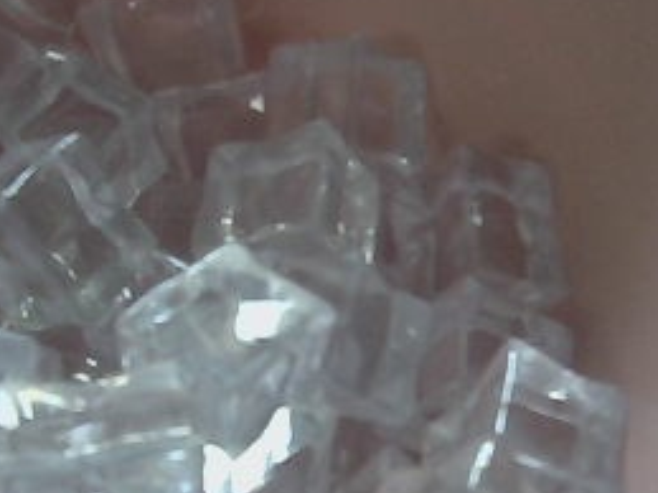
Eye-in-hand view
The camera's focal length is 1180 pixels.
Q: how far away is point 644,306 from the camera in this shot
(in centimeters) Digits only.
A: 16.5
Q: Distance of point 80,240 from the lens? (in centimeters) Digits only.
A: 18.6
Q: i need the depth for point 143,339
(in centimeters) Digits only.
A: 15.8
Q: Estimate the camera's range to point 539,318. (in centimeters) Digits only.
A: 18.0
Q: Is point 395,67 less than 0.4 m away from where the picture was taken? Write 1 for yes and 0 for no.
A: 1
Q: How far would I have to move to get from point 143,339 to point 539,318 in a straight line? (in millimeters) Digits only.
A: 61
